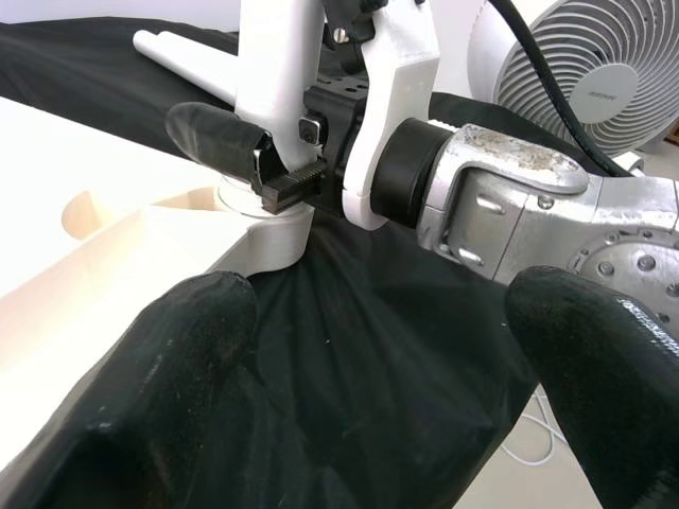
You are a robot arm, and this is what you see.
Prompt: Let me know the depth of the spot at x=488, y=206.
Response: 153 millimeters.

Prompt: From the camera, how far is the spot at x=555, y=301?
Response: 83 millimeters.

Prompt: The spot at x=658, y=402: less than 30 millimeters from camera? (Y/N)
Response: N.

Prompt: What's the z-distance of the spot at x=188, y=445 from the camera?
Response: 66 millimeters.

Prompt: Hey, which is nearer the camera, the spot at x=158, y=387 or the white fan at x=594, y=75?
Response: The spot at x=158, y=387.

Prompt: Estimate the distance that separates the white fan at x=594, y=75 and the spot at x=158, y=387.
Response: 527 millimeters.

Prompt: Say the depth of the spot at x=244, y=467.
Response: 149 millimeters.

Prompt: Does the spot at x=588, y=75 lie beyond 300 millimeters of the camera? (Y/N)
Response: Y.

